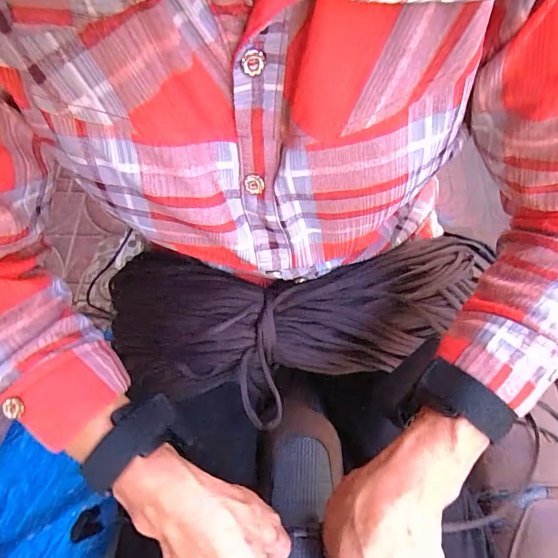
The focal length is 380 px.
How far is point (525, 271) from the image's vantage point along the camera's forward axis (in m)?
0.236

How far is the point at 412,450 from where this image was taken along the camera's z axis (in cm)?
22.6

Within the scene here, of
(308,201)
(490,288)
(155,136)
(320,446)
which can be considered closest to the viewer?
(155,136)

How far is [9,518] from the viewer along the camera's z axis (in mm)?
699

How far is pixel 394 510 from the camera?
0.732 feet

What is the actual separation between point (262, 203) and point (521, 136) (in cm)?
14.6

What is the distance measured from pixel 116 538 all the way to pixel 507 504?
595 mm

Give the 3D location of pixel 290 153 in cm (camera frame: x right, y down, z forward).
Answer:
(0.6, -6.5, 19.9)

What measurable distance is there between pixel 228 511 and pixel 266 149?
0.711 feet

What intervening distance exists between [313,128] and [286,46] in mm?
38

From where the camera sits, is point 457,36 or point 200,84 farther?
point 200,84

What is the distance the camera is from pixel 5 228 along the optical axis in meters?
0.230

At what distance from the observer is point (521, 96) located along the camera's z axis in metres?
0.192

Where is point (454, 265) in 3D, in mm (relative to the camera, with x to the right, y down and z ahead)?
(174, -13, 380)

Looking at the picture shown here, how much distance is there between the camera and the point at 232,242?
0.244 m

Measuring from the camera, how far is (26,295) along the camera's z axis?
240mm

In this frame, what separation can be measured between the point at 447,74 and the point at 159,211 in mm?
164

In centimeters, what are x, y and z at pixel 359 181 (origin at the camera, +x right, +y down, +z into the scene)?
(4.4, -5.3, 20.9)

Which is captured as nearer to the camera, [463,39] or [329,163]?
[463,39]

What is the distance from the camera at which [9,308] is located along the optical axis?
0.234 m

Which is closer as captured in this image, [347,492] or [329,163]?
[329,163]

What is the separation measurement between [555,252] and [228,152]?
0.658 feet

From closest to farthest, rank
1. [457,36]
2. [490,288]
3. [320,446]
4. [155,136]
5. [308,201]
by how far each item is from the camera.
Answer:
[457,36], [155,136], [308,201], [490,288], [320,446]
